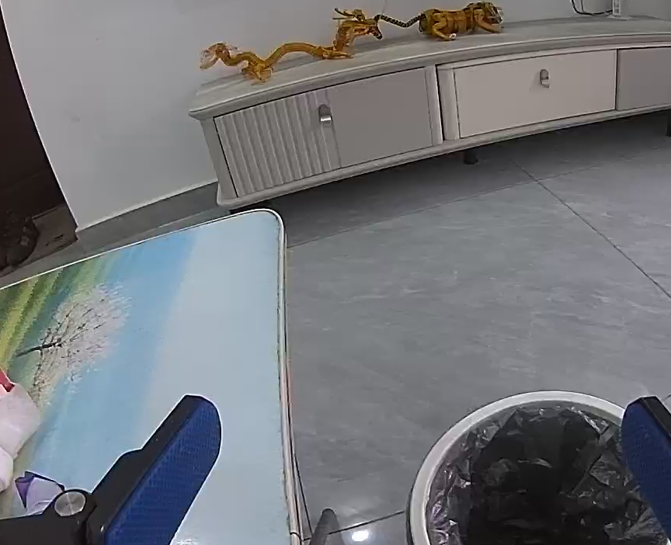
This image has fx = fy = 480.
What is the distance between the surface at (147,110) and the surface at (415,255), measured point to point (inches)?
Roughly 37.1in in a straight line.
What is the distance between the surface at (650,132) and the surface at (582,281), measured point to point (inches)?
Roughly 36.9in in a straight line.
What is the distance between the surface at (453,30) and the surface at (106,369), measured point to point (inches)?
Roughly 50.1in in a straight line.
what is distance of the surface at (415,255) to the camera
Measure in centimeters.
Depth: 111.2cm.
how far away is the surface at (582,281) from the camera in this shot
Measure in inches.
The depth is 35.9in.
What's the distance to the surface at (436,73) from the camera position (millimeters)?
Approximately 1142mm.
